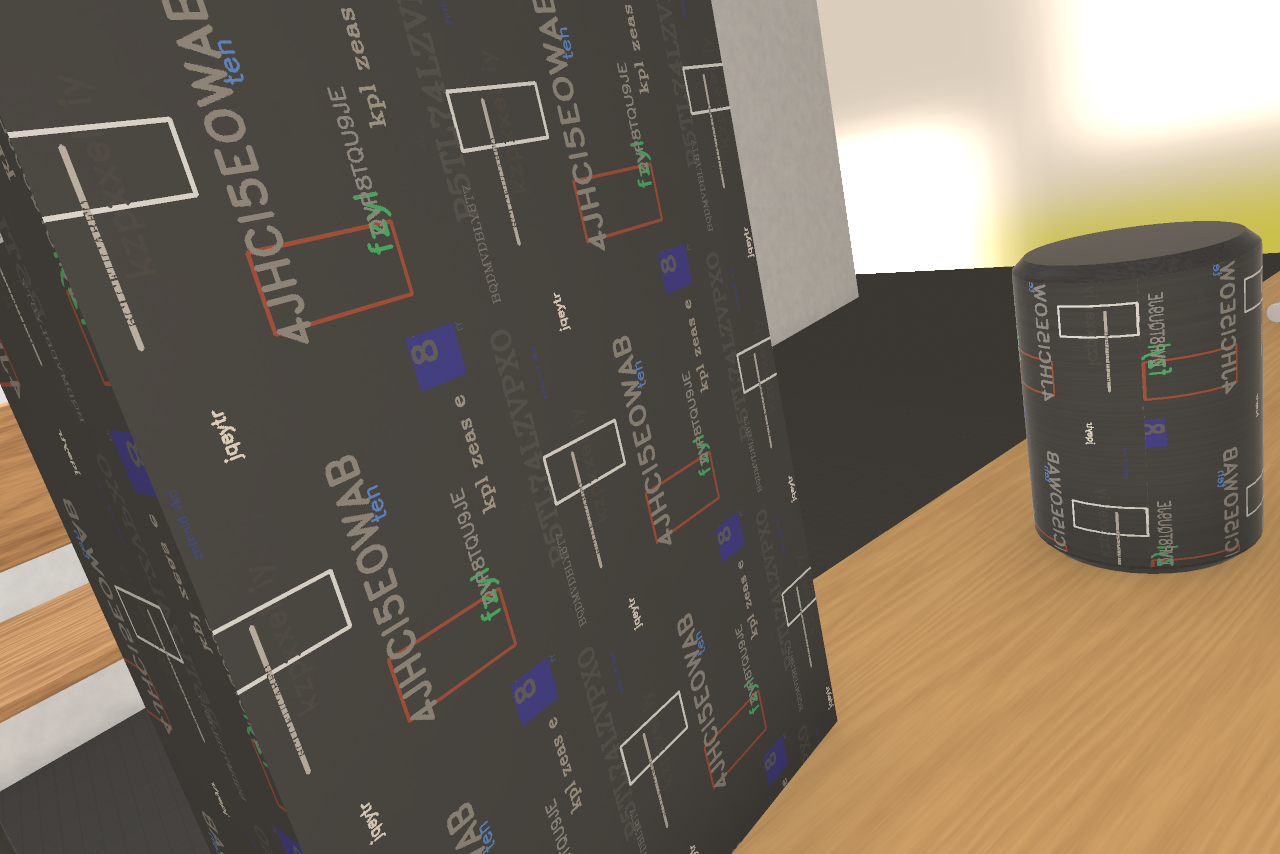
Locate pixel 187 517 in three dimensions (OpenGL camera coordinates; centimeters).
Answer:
(-6.2, -1.2, -11.5)

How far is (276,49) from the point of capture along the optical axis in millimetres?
122

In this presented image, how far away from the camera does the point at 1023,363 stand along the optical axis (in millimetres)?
307

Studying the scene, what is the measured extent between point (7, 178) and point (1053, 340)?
283 mm

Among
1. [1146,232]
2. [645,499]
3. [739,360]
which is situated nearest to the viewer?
[645,499]

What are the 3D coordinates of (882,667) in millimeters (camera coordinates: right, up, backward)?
(79, -79, -276)

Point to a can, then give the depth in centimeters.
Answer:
(1145, 394), 27.1 centimeters

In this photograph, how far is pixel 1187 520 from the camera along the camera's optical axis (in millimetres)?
280

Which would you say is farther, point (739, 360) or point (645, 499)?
point (739, 360)

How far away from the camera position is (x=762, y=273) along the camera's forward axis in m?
4.334

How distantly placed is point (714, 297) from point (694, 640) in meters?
0.082

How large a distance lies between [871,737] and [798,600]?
0.049 m

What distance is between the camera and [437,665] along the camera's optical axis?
0.481ft

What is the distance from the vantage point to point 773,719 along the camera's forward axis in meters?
0.228

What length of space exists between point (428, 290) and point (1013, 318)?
419.0 cm

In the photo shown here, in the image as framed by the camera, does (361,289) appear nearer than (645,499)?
Yes

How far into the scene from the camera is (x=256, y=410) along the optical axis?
0.122 meters

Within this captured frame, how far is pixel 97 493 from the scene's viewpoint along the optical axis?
131 millimetres
